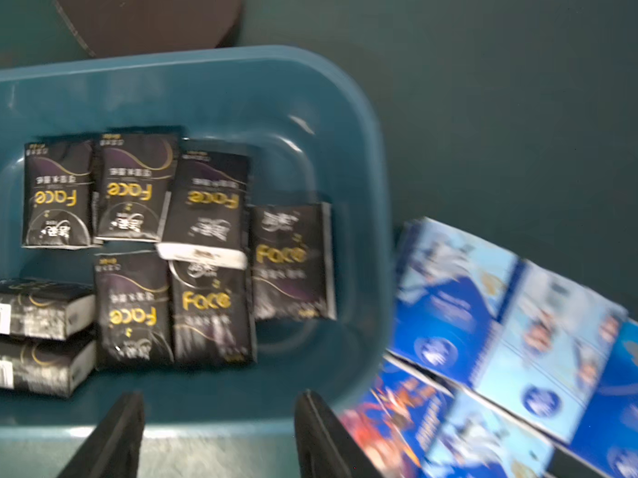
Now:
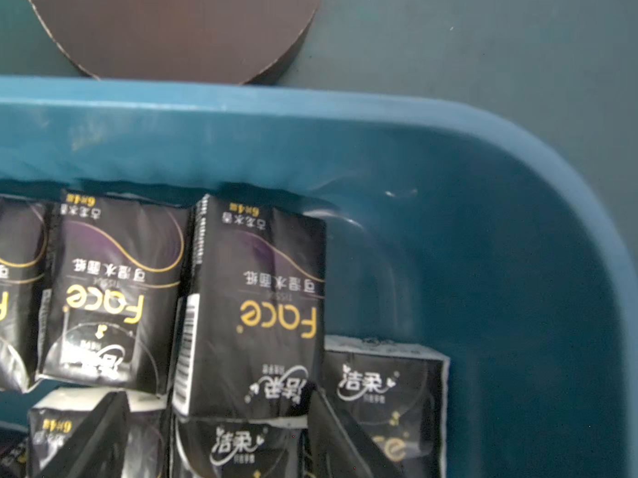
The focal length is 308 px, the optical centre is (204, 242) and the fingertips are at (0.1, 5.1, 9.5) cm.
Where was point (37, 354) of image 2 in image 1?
[93, 227]
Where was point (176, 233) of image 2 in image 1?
[167, 149]
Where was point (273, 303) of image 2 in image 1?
[209, 192]
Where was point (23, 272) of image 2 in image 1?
[83, 178]
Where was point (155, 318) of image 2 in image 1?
[158, 196]
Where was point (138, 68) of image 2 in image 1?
[135, 54]
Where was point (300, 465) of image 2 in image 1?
[244, 276]
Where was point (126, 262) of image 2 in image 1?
[139, 167]
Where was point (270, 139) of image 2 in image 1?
[204, 80]
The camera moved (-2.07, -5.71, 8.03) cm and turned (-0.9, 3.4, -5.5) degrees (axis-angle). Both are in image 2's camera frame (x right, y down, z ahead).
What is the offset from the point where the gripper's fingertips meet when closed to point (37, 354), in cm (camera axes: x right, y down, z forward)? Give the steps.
In image 1: (93, 227)
Lens distortion: small
Corrected for the turn = (93, 227) rotated by (0.9, -3.4, 5.5) degrees = (74, 210)
Shift in y = 210 − 354 = -144 px
Pixels from centre = 210 − 242 = -32 px
Depth = (focal length × move down − pixels from centre × move ahead) / shift = (308 × (-5.71) − (-32) × 8.03) / (-144) = (-1758.68 − (-256.96)) / (-144) = -1501.72 / (-144) = 10.4 cm
Right of the camera ≈ -5.6 cm
Down from the camera ≈ 3.6 cm
Offset = (right, down, depth) − fingertips = (-5.6, 3.6, 10.4) − (0.1, 5.1, 9.5) = (-5.7, -1.5, 0.9) cm
Would closing now pinch that exact spot? no
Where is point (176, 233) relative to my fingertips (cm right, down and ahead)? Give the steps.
In image 1: (167, 149)
Lens distortion: small, but non-square pixels can throw off triangulation
Estimated depth ≈ 10.7 cm
Right of the camera = (x − centre x) × depth / focal length = (176 − 204) × 10.7 / 308 = -1.0 cm
Down from the camera = (y − centre y) × depth / focal length = (233 − 242) × 10.7 / 308 = -0.3 cm
Offset = (right, down, depth) − fingertips = (-1.0, -0.3, 10.7) − (0.1, 5.1, 9.5) = (-1.1, -5.4, 1.2) cm
Would closing now pinch that exact spot? no
